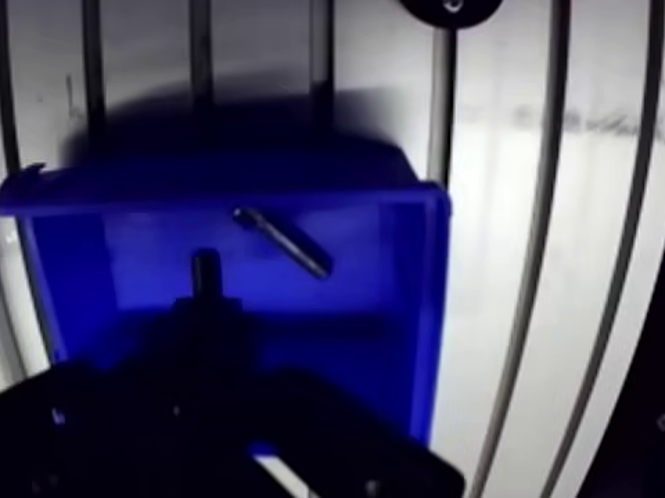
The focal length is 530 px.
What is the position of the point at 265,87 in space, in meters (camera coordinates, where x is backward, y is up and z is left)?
(-0.210, 0.066, 0.027)

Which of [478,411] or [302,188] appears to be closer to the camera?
[302,188]

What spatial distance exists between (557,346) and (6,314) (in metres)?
0.299

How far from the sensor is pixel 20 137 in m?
0.216

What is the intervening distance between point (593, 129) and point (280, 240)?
0.482ft

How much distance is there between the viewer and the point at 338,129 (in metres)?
0.216

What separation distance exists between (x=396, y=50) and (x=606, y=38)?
0.094 metres

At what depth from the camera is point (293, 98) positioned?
21.1 cm

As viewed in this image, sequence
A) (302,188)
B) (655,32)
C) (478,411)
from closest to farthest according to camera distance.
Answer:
(302,188)
(655,32)
(478,411)

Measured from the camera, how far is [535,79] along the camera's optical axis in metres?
0.205

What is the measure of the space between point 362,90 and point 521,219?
0.296 feet

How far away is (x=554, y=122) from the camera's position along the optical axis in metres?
0.218

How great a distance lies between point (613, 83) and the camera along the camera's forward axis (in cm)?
20.4

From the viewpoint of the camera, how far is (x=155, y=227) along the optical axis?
230mm

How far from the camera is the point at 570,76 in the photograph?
0.203m

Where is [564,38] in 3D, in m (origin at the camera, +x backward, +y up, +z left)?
(-0.201, 0.091, -0.101)

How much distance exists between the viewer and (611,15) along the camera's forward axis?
19.2 centimetres

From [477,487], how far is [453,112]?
22.7 cm

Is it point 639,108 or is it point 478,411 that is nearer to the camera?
point 639,108

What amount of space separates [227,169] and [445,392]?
0.163 metres

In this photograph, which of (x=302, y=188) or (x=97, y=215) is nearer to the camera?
(x=302, y=188)

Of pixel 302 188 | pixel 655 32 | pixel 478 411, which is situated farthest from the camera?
pixel 478 411

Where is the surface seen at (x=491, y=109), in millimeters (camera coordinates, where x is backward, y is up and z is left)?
(-210, 58, -67)
